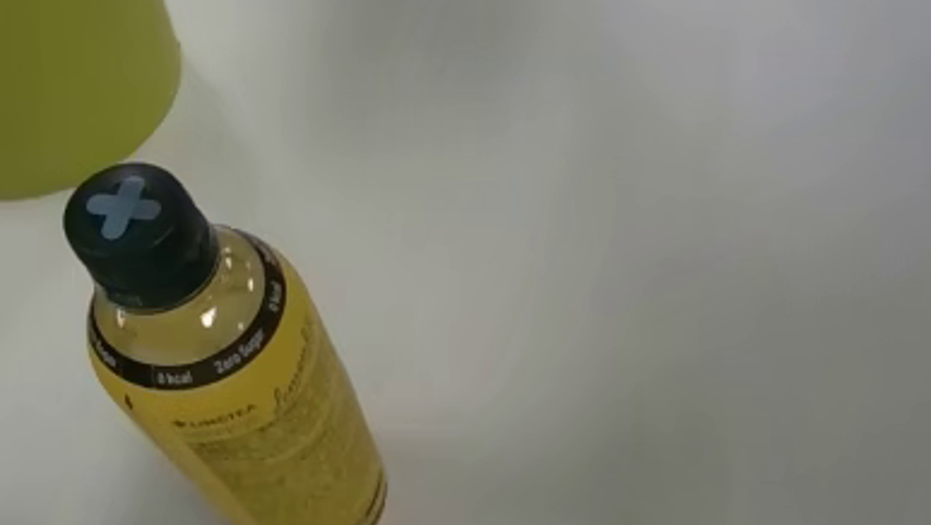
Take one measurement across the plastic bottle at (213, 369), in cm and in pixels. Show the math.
True size: about 6.1 cm
Opposite edges: (146, 434), (301, 286)
Apparent size = sqrt((301 - 146)^2 + (434 - 286)^2) = 214 px
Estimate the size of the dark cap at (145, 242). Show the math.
True size: about 3.6 cm
Opposite edges: (97, 174), (185, 298)
Apparent size = sqrt((185 - 97)^2 + (298 - 174)^2) = 152 px
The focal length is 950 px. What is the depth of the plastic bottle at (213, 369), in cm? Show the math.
Depth = focal length * true size / apparent size = 950 * 6.1 / 214 = 27.1 cm
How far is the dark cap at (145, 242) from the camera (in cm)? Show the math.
Depth = focal length * true size / apparent size = 950 * 3.6 / 152 = 22.5 cm
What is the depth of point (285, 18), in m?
0.540
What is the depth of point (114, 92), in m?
0.462
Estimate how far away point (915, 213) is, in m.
0.488
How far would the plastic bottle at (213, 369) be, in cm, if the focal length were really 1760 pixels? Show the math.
Depth = focal length * true size / apparent size = 1760 * 6.1 / 214 = 50.2 cm
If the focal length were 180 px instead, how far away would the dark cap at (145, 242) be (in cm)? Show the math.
Depth = focal length * true size / apparent size = 180 * 3.6 / 152 = 4.3 cm
